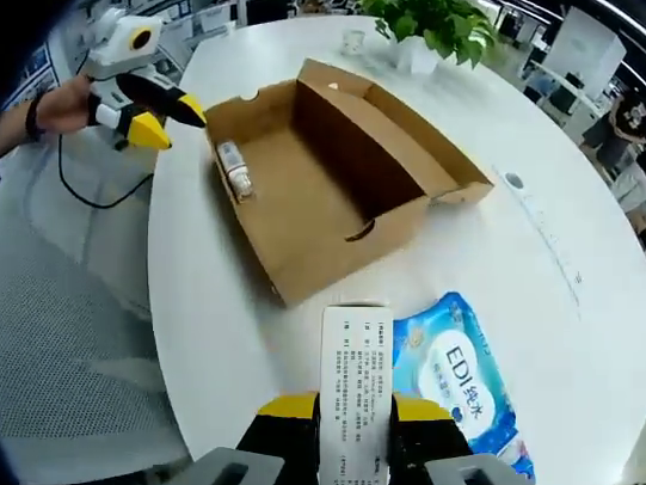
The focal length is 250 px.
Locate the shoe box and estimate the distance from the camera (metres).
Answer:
[320,183], 0.329 metres

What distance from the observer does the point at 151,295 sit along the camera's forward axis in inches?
10.22

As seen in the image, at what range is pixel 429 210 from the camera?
311 millimetres

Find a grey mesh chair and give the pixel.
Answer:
(57, 362)

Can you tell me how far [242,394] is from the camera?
205 millimetres

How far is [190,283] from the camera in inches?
10.44

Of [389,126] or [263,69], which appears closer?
[389,126]

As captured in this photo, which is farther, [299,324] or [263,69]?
[263,69]

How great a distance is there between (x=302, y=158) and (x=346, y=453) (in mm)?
352

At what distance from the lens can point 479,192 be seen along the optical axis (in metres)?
0.257

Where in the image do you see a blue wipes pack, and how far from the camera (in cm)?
[457, 380], 17.1 cm

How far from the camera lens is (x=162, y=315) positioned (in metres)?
0.246

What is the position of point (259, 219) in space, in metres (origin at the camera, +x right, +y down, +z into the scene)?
(-0.077, -0.029, 0.300)

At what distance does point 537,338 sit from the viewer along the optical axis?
0.217 m

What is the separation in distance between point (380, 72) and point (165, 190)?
22.53 inches

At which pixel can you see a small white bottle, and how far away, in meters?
(233, 167), 0.313 meters

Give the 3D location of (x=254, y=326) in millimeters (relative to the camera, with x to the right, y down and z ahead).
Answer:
(-71, 83, 240)

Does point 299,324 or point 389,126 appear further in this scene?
point 389,126

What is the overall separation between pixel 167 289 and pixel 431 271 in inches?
12.36

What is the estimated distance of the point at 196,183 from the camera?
345 mm

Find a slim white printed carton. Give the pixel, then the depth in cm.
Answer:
(356,380), 8.1 cm

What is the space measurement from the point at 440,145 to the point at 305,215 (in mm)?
227
